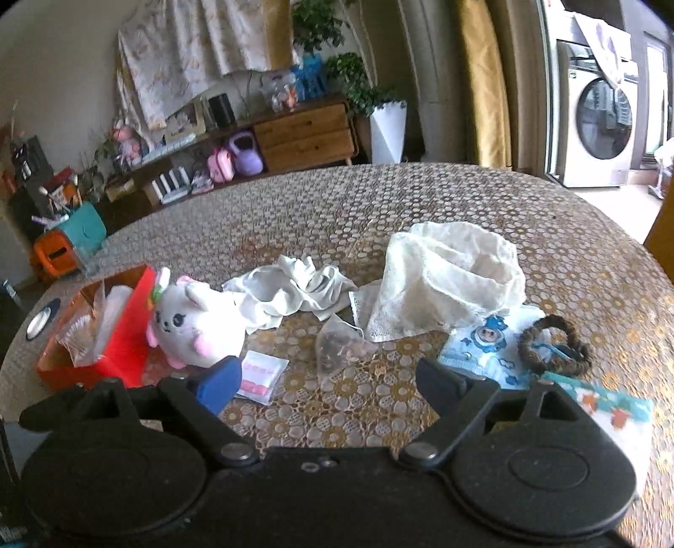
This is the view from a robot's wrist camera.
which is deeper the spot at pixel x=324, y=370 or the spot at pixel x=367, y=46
spot at pixel x=367, y=46
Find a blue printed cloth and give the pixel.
x=485, y=350
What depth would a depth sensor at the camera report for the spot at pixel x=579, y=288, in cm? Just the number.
27
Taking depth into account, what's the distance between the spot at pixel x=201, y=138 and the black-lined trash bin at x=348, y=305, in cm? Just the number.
not in the image
